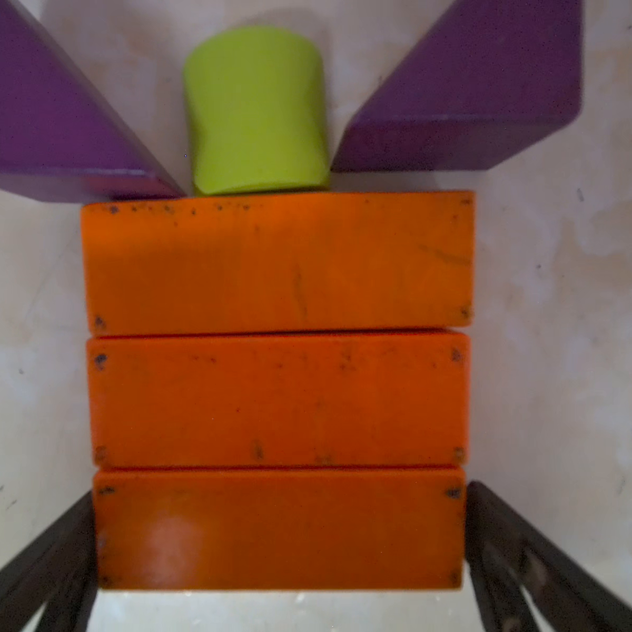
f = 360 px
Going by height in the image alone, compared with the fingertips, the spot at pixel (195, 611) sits lower.
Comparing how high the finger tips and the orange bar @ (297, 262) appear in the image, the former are lower.
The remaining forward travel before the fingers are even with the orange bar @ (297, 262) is 1.6 cm.
